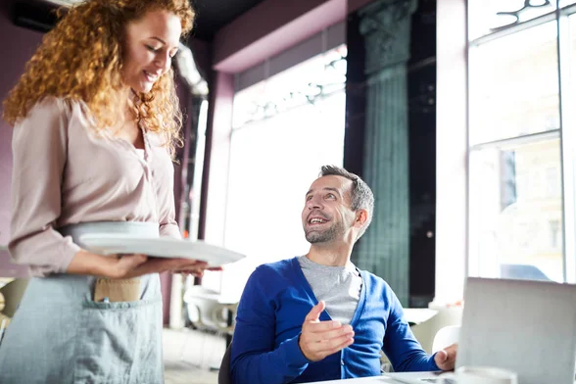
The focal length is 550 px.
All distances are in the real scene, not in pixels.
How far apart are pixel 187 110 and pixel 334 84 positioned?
3049mm

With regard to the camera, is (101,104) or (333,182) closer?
(101,104)

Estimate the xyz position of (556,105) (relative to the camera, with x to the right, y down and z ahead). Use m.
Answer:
(2.44, -0.79, 4.96)

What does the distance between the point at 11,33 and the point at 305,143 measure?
14.2 ft

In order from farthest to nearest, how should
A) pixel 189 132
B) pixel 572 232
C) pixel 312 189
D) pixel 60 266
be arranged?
pixel 189 132 > pixel 572 232 > pixel 312 189 > pixel 60 266

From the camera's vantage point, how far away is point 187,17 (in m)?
1.34

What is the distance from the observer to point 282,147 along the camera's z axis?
801cm

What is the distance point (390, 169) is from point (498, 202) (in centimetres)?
113

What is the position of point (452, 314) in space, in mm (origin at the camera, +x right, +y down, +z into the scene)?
(1172, 878, 3900)

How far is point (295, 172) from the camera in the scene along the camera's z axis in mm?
7660

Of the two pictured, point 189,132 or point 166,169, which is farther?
point 189,132

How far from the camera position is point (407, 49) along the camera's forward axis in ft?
19.4

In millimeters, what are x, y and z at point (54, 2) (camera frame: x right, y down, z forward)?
(-2693, -2185, 6272)

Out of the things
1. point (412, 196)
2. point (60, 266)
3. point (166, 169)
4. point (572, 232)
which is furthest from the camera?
point (412, 196)

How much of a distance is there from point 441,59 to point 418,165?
1.15m

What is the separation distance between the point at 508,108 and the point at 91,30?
5062 millimetres

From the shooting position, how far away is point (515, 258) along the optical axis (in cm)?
531

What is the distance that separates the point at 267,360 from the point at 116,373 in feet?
1.66

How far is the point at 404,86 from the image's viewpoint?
5.89 m

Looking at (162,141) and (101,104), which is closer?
(101,104)

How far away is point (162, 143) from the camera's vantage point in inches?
54.7

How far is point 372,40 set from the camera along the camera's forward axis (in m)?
6.25

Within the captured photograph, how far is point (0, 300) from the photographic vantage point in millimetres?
5589
